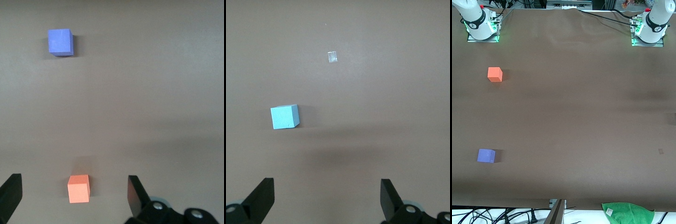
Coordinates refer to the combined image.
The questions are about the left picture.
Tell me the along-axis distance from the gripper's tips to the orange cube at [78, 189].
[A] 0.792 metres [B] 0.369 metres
[B]
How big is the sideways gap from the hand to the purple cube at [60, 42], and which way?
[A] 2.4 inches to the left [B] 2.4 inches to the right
[A]
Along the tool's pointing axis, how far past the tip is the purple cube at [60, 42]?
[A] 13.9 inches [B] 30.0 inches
[A]
